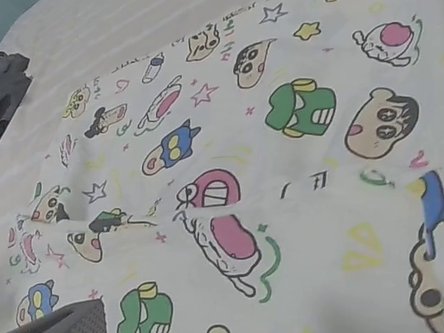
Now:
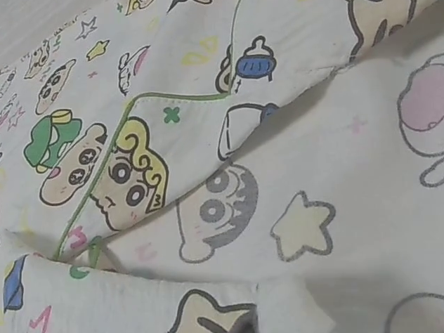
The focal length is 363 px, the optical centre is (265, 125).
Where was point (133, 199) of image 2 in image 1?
out of view
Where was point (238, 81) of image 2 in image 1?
out of view
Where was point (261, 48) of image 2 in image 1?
out of view
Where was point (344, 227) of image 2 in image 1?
out of view
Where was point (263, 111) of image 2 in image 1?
out of view
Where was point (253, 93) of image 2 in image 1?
out of view
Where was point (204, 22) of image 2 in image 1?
out of view
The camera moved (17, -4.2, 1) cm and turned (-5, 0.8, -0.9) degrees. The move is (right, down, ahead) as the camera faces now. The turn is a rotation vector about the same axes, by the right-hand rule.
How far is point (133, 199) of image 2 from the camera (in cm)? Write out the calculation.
Match in image 1: out of view, so can't triangulate
Depth by eye ≈ 14.8 cm
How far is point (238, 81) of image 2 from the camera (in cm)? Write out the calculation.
Match in image 1: out of view, so can't triangulate
Depth by eye ≈ 14.8 cm
